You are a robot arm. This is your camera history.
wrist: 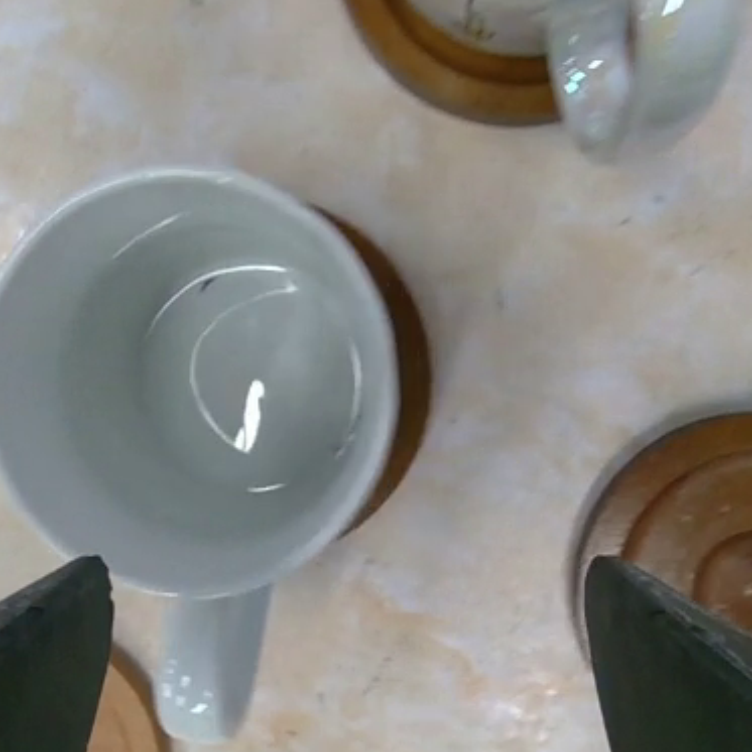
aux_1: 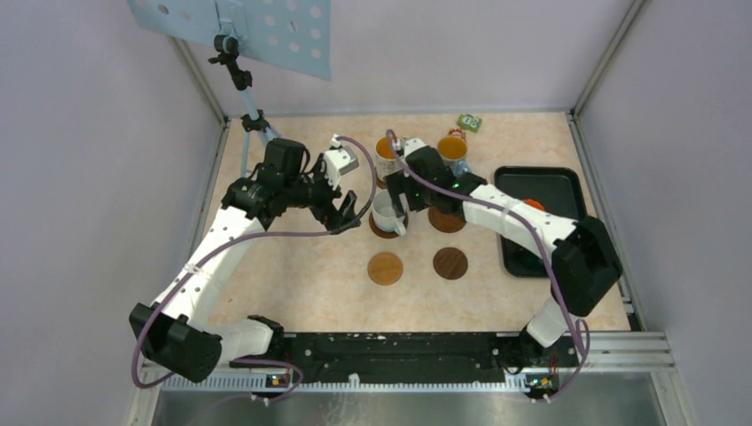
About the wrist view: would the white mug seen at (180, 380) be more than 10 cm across no
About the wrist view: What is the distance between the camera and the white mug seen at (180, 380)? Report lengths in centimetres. 27.1 cm
